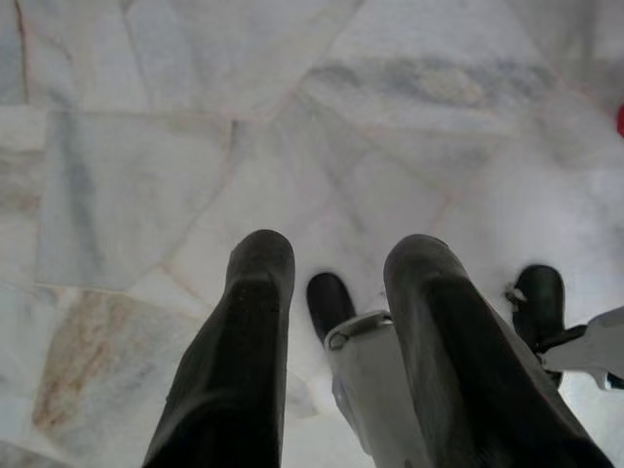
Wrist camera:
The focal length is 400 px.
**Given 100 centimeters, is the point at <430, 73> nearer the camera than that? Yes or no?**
Yes.

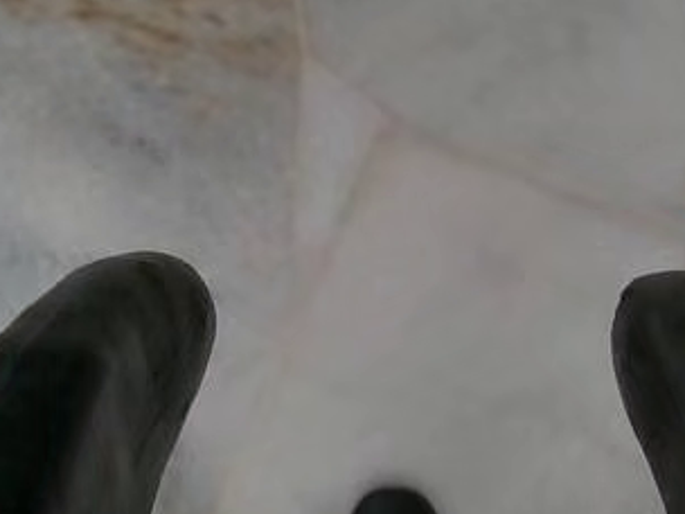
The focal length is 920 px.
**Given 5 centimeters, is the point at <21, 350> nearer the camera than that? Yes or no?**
No.

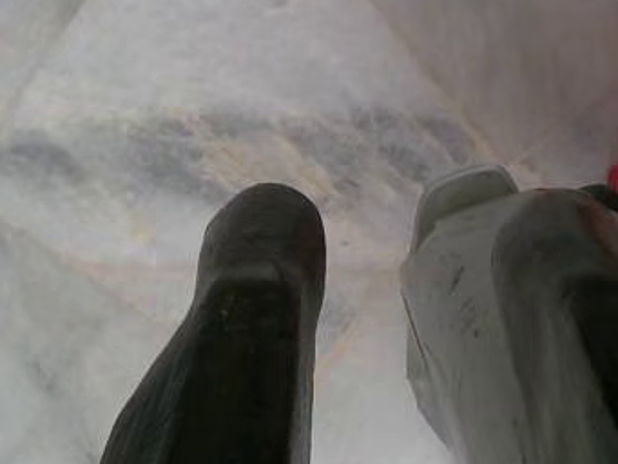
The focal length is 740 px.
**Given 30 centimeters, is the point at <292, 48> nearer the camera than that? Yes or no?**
No.

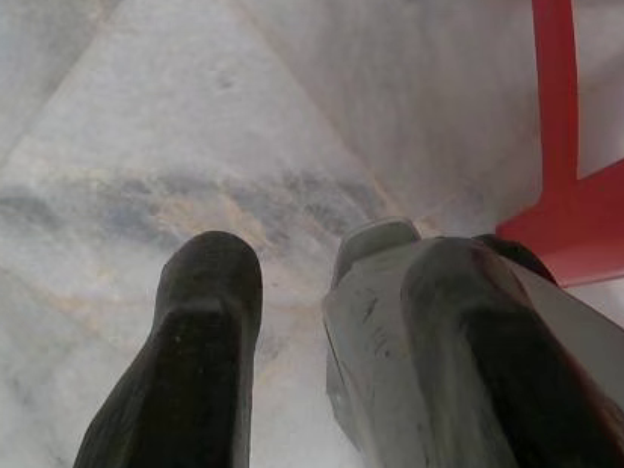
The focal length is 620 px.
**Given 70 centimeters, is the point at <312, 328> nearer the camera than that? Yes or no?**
Yes.

